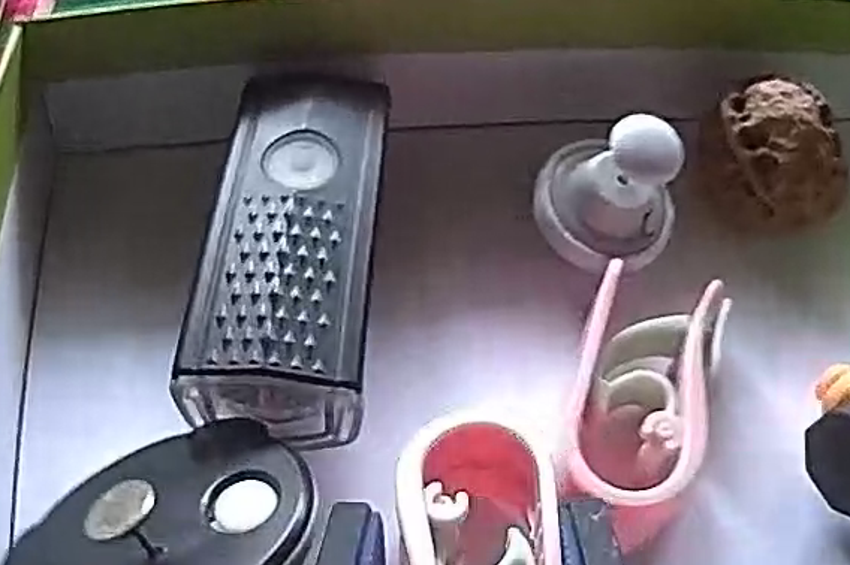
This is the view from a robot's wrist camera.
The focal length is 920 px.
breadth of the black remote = 3 cm
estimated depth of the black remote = 14 cm
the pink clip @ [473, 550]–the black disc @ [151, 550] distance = 4 cm
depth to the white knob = 15 cm
